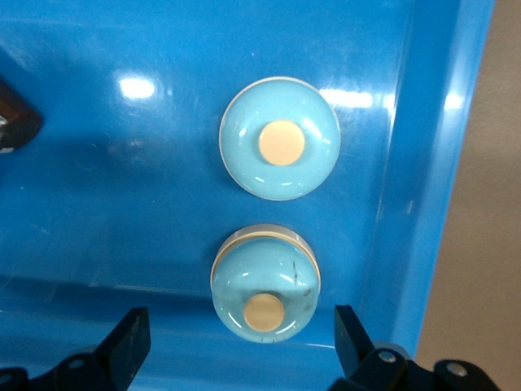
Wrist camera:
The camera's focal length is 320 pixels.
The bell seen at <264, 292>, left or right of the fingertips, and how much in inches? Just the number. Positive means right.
0.5
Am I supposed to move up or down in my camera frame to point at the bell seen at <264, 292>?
up
